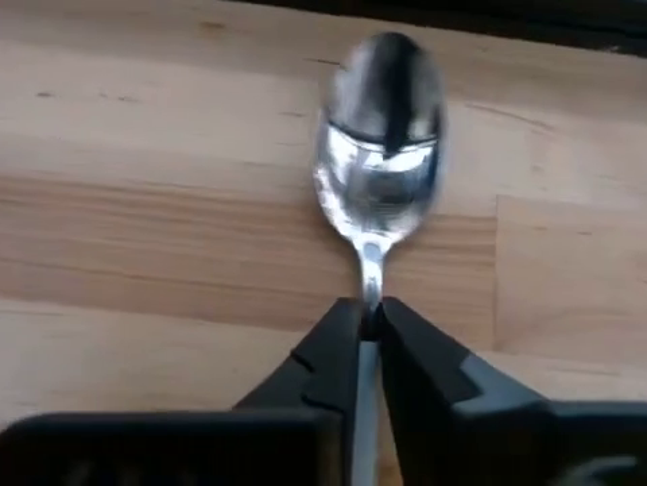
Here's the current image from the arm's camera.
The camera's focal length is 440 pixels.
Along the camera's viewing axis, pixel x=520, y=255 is 12 centimeters out.
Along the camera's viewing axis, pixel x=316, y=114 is 12 centimeters out.
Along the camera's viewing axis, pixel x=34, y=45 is 12 centimeters out.
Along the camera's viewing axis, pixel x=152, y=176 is 11 centimeters out.
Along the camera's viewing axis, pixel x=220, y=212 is 11 centimeters out.
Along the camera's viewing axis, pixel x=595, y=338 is 11 centimeters out.
